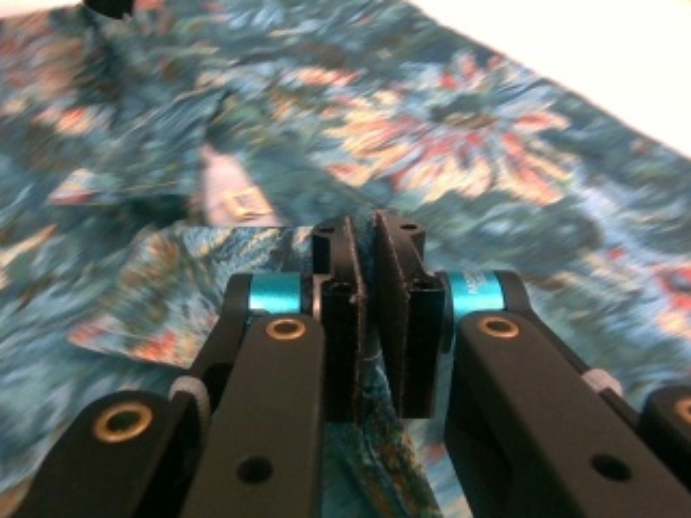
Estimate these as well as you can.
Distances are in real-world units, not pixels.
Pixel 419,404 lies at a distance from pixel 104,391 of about 4.2 inches.
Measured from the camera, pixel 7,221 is 7.4 inches away.
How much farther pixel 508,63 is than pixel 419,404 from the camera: 7.8 inches.
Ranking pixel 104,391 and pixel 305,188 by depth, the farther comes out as pixel 305,188.
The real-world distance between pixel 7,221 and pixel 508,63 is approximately 10.9 inches.
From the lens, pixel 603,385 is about 2.6 inches away.
